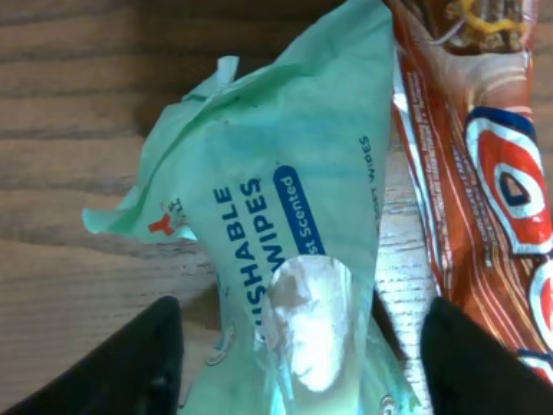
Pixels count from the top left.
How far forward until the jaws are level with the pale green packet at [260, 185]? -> 0.8 cm
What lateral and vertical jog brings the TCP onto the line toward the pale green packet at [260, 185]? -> Left by 0.7 cm, up by 2.8 cm
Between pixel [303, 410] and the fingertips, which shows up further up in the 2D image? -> The fingertips
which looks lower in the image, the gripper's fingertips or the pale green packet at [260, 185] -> The gripper's fingertips
